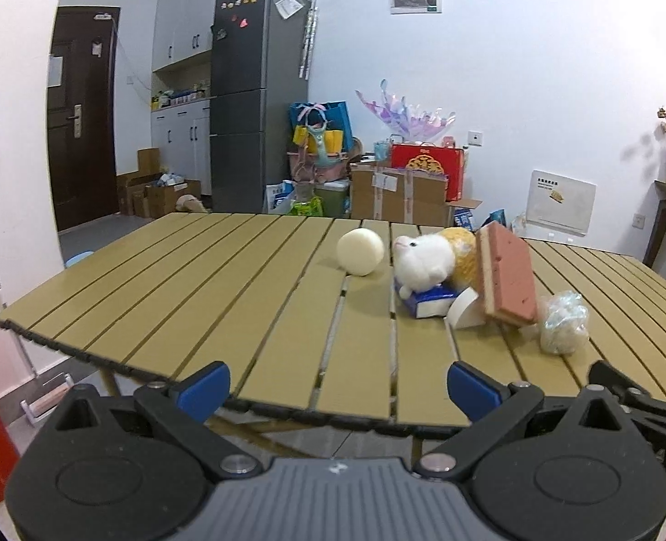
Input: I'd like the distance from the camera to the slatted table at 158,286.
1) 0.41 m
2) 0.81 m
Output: 1) 0.41 m
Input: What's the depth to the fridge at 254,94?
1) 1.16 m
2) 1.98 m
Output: 2) 1.98 m
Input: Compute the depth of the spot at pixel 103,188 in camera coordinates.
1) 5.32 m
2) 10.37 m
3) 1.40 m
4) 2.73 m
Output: 4) 2.73 m
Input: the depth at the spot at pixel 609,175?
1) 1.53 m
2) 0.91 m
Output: 1) 1.53 m
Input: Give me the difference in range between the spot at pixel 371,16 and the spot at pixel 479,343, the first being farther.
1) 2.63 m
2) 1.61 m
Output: 2) 1.61 m
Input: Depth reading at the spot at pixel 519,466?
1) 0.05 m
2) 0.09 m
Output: 1) 0.05 m
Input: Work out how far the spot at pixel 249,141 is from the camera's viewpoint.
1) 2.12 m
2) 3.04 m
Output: 1) 2.12 m
